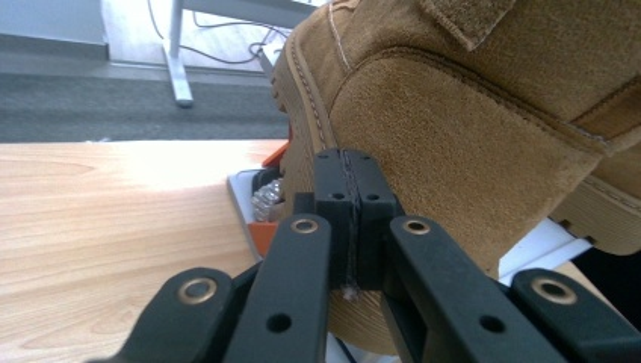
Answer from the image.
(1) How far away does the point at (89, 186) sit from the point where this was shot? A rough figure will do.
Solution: Looks like 0.3 meters.
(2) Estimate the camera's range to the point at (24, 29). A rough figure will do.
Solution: The depth is 1.2 meters.
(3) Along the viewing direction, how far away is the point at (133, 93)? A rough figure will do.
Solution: Depth: 1.3 meters.
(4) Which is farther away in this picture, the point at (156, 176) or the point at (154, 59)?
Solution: It's the point at (154, 59).
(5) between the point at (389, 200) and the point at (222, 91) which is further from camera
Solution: I'd go with the point at (222, 91).
